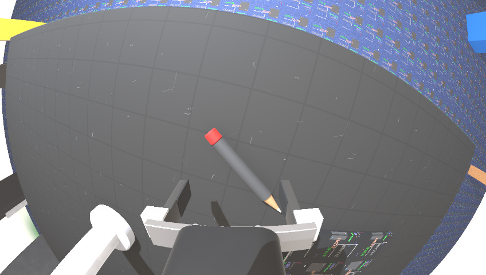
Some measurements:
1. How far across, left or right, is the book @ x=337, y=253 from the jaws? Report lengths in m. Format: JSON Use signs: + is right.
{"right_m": 0.146}
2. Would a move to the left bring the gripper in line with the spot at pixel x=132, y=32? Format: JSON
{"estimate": true}
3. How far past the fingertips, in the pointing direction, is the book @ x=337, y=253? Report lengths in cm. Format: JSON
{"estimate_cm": 1.4}
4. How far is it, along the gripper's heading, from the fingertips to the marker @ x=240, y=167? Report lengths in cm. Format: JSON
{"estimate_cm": 2.1}
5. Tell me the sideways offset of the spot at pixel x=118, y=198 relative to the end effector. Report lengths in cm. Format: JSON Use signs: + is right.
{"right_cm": -17.4}
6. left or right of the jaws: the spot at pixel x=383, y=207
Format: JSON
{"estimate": "right"}
